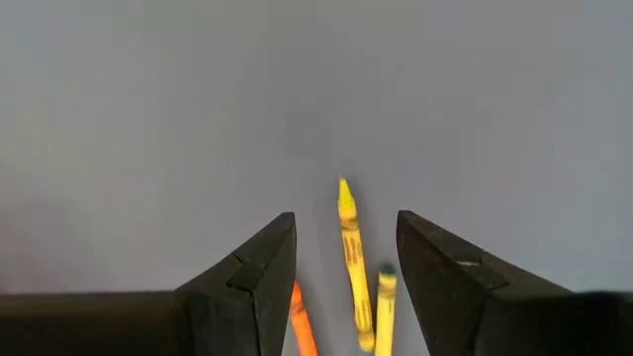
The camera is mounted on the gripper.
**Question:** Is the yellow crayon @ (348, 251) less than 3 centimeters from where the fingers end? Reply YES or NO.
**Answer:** NO

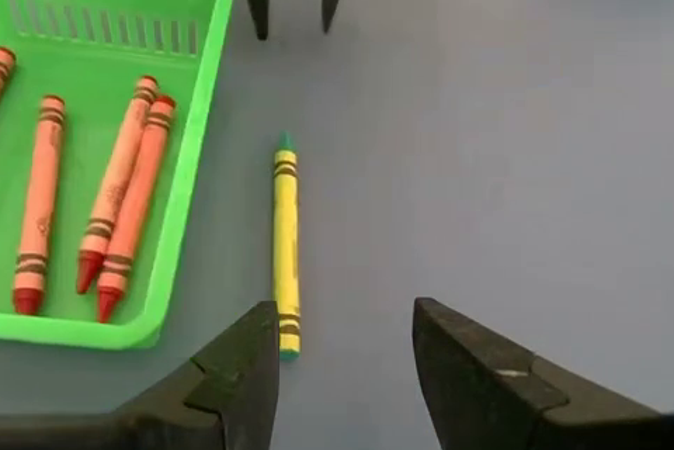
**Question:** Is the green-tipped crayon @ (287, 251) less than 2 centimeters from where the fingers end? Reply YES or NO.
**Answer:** NO

